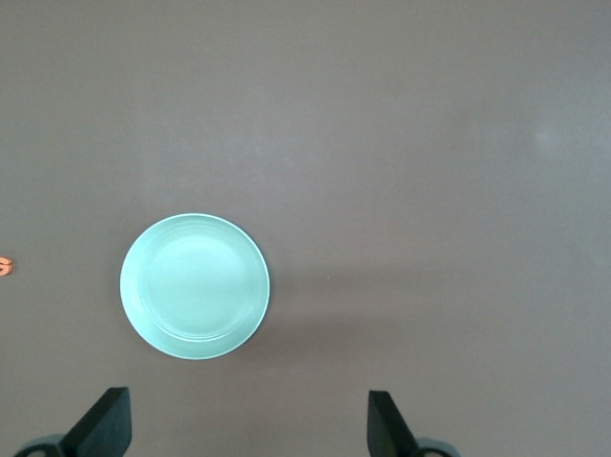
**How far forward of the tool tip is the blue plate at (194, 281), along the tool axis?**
About 0.397 metres.

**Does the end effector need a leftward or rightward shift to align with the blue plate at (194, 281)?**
Left.

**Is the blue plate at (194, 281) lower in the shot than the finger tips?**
No.

